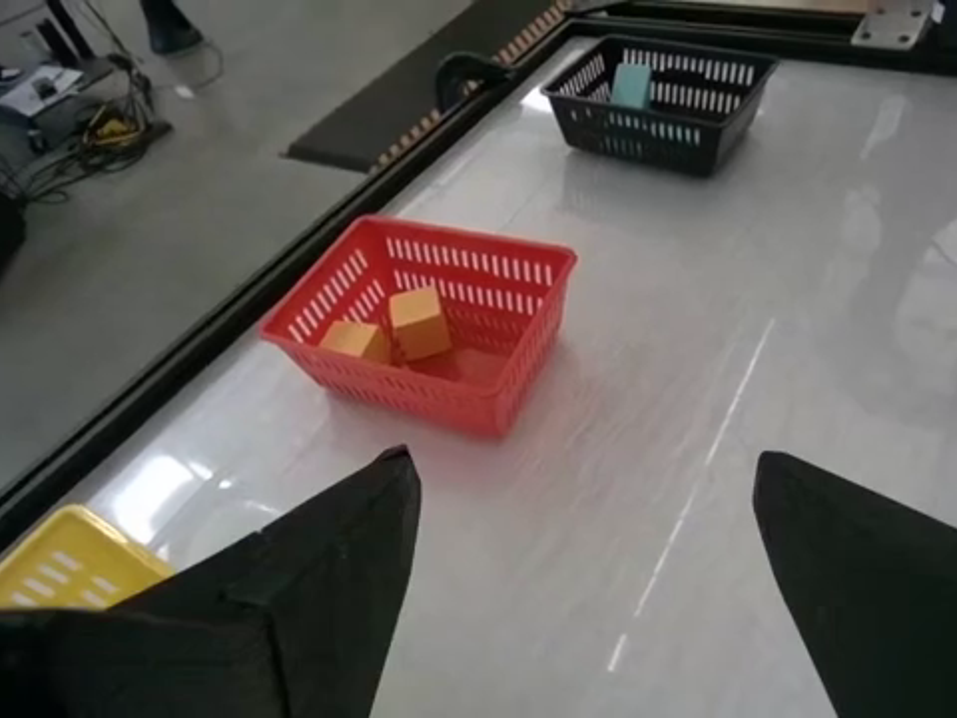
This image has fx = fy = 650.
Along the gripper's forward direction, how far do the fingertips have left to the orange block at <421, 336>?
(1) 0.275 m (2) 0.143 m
1
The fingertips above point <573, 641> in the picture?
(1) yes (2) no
1
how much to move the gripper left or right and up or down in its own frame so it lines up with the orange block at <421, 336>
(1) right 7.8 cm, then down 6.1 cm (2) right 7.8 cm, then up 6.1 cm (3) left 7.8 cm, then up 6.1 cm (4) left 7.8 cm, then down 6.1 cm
4
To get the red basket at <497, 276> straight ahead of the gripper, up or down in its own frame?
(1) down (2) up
1
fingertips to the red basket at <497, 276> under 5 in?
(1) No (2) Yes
1
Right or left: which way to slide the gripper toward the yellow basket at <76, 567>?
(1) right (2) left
2
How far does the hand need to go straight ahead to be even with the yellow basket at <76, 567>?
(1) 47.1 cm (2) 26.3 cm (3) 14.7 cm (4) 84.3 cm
3
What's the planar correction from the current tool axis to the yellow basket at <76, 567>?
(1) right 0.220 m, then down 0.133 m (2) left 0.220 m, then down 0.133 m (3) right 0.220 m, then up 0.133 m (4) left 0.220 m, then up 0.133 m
2
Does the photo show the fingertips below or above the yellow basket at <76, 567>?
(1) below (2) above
2
